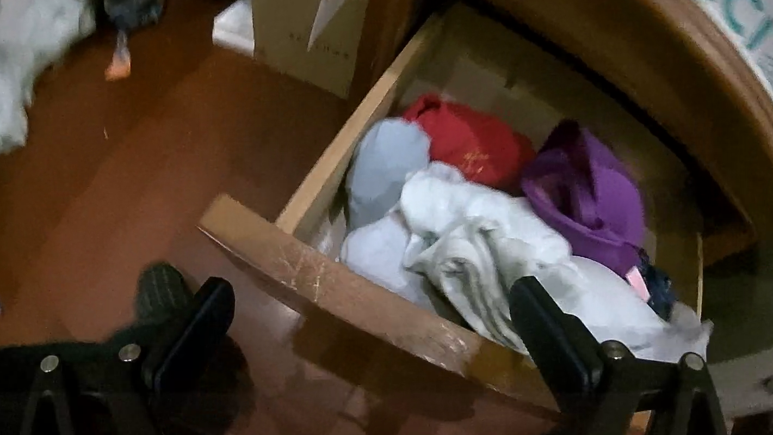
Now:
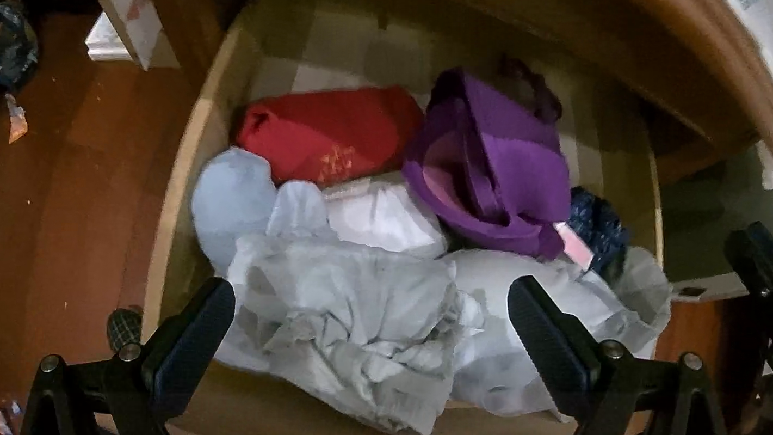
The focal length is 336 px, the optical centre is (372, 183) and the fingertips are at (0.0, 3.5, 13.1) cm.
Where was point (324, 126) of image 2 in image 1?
[473, 130]
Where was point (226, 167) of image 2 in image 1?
[401, 126]
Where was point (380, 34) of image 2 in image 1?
[506, 92]
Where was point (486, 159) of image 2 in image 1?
[591, 180]
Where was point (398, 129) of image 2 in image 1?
[519, 157]
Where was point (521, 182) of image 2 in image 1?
[614, 202]
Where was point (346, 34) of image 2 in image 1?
[479, 83]
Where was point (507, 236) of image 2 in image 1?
[599, 238]
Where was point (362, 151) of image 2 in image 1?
[492, 161]
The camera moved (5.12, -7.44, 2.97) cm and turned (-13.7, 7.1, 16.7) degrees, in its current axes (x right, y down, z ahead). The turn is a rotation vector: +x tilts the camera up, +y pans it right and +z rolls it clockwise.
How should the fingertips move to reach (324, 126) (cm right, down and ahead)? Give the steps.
In image 1: (473, 130)
Lens distortion: small
Corrected for the turn = (473, 130) rotated by (13.7, -7.1, -16.7) degrees = (403, 23)
Parallax in y = 23 - 126 = -103 px
Pixels from centre = 23 - 183 = -160 px
Depth = (focal length · move down - pixels from centre · move ahead) / parallax = (336 · (-7.44) - (-160) · 2.97) / (-103) = (-2499.84 - (-475.2)) / (-103) = -2024.64 / (-103) = 19.7 cm
Right of the camera = (x - centre x) · depth / focal length = (324 - 372) · 19.7 / 336 = -2.8 cm
Down from the camera = (y - centre y) · depth / focal length = (126 - 183) · 19.7 / 336 = -3.3 cm
Offset = (right, down, depth) - fingertips = (-2.8, -3.3, 19.7) - (0.0, 3.5, 13.1) = (-2.8, -6.8, 6.6) cm
If I closed now, would that point be between the fingertips? no
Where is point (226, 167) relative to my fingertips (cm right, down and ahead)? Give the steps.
In image 1: (401, 126)
Lens distortion: small
Corrected for the turn = (401, 126) rotated by (13.7, -7.1, -16.7) degrees = (329, 39)
Parallax in y = 39 - 167 = -128 px
Pixels from centre = 39 - 183 = -144 px
Depth = (focal length · move down - pixels from centre · move ahead) / parallax = (336 · (-7.44) - (-144) · 2.97) / (-128) = (-2499.84 - (-427.68)) / (-128) = -2072.16 / (-128) = 16.2 cm
Right of the camera ≈ -7.6 cm
Down from the camera ≈ -0.8 cm
Offset = (right, down, depth) - fingertips = (-7.6, -0.8, 16.2) - (0.0, 3.5, 13.1) = (-7.6, -4.3, 3.1) cm
If I closed now, would that point be between the fingertips? no
